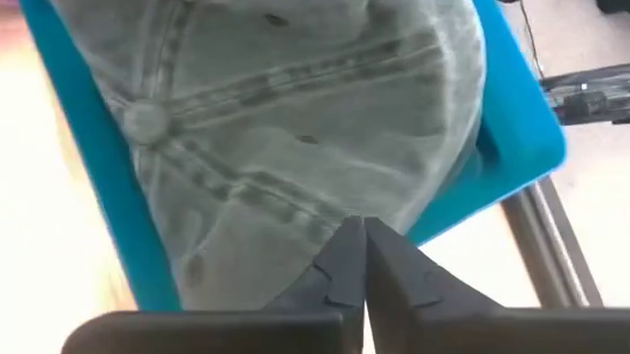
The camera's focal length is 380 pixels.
What's the range from the camera to the spot at pixel (388, 58)? Give it in metres. -> 0.151 m
Please give distance of the spot at pixel (44, 148) from the spot at pixel (132, 182). Give it in metres. -> 0.089 m
Pick the nearer of the spot at pixel (432, 52) and the spot at pixel (44, 148). -> The spot at pixel (432, 52)
Depth estimate for the spot at pixel (301, 151), please. Give it in metres. -> 0.149 m
Along the viewing direction, how far away is the spot at pixel (132, 182)? Give it in metres. -> 0.158 m
I'd like the distance from the camera to the spot at pixel (82, 25). Give it in metres. -> 0.143 m
Guess how far the spot at pixel (145, 76) is from the lens. Give it in metres. -> 0.145 m
What distance is there between the spot at pixel (432, 52) and the spot at pixel (301, 151)? Give it in metres. -> 0.066 m
